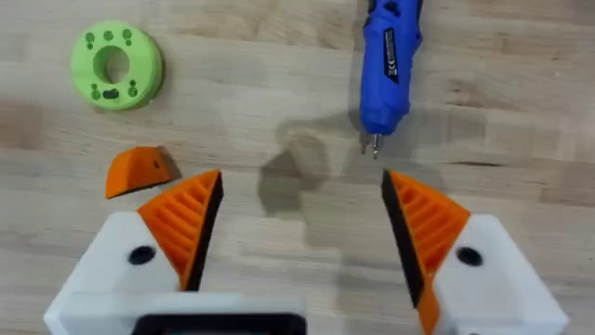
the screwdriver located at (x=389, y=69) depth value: 314 mm
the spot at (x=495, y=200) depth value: 362 mm
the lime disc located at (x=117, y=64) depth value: 361 mm
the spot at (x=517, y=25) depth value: 351 mm
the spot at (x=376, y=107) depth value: 319 mm
